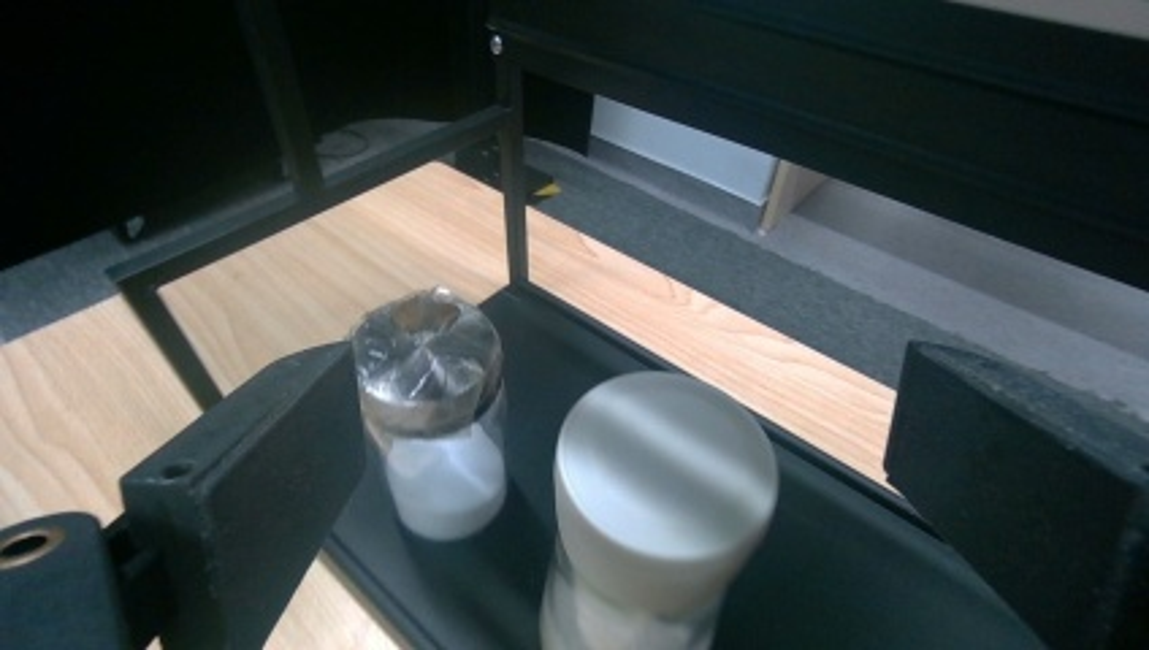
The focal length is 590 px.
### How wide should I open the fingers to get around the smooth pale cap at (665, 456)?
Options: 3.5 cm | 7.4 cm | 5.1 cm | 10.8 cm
5.1 cm

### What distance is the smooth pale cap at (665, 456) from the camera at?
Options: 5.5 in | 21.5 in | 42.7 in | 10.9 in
5.5 in

